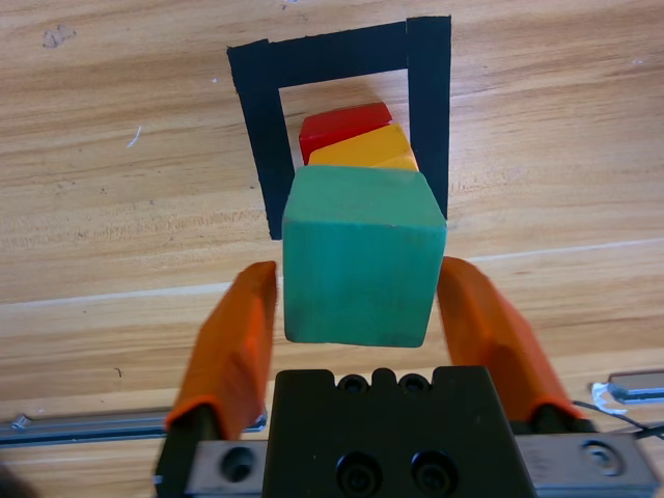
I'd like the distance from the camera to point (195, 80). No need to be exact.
Maybe 195 millimetres.

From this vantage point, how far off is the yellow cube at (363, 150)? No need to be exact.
The depth is 150 millimetres.

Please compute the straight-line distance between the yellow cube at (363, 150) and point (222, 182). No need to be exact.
~102 millimetres

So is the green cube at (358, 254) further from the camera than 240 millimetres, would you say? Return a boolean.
False

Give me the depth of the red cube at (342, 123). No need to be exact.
About 178 millimetres from the camera.

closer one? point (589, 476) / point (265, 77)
Point (589, 476) is nearer.

